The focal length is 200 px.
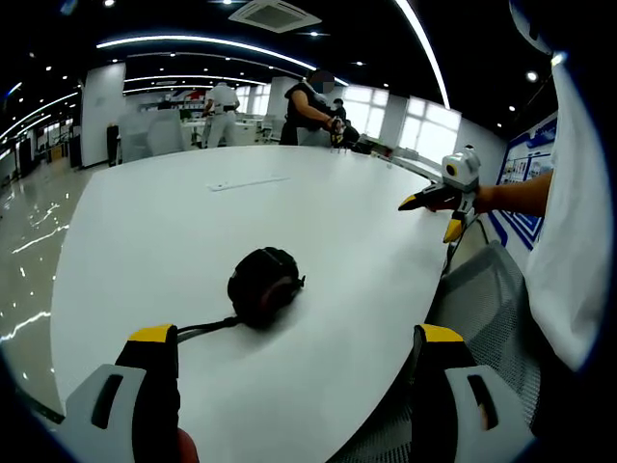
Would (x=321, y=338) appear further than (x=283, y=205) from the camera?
No

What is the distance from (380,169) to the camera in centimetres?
136.2

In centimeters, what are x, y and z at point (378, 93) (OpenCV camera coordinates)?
(210.8, -401.0, 452.4)

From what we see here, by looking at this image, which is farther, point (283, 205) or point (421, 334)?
point (283, 205)

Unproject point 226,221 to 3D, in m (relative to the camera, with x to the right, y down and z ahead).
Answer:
(-0.168, -0.027, 0.415)

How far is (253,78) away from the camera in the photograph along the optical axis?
5.145 m

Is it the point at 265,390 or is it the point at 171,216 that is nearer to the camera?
the point at 265,390

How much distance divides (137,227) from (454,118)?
6.056 metres

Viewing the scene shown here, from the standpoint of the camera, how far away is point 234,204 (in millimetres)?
482

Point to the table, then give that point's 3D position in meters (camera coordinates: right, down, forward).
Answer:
(289, 207), at (-0.038, -0.067, 0.524)

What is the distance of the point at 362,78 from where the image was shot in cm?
443.3

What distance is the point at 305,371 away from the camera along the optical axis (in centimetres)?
18.9

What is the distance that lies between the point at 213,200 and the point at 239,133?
321.7 centimetres

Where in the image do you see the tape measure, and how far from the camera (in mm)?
(263,285), 198 mm

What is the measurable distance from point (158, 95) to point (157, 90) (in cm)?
32.8

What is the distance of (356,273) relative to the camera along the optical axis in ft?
1.151

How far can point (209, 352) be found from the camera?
0.600 feet

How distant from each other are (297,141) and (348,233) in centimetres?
128.1

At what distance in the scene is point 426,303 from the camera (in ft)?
1.009
